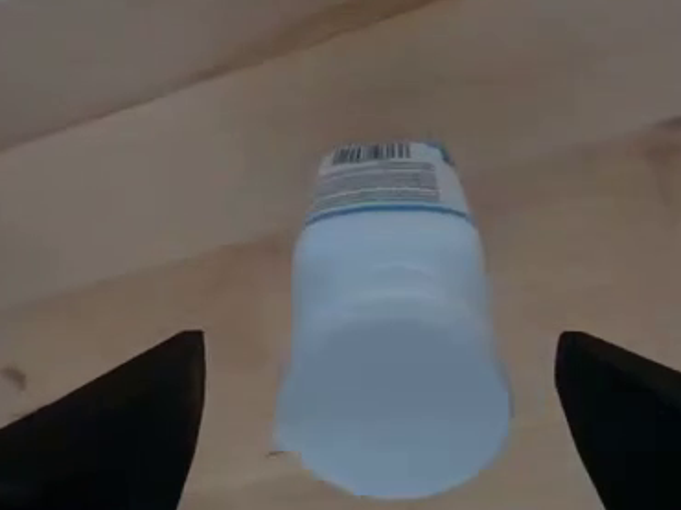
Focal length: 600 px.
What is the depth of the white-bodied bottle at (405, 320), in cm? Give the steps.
Real size ≈ 3.4 cm
Edge pixels: (291, 320), (490, 320)
Apparent size = 490 - 291 = 199 px
Distance from the camera = focal length · real size / apparent size = 600 · 3.4 / 199 = 10.3 cm
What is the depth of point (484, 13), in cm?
14.9
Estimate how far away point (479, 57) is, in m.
0.154
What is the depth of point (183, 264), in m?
0.188
